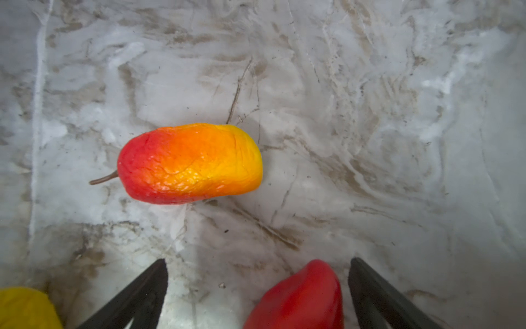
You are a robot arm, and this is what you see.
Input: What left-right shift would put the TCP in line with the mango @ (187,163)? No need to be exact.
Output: 4 centimeters left
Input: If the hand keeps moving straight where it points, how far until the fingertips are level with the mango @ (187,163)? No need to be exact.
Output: approximately 2 centimeters
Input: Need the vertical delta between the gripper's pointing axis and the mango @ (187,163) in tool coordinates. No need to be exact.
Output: 4 centimeters up
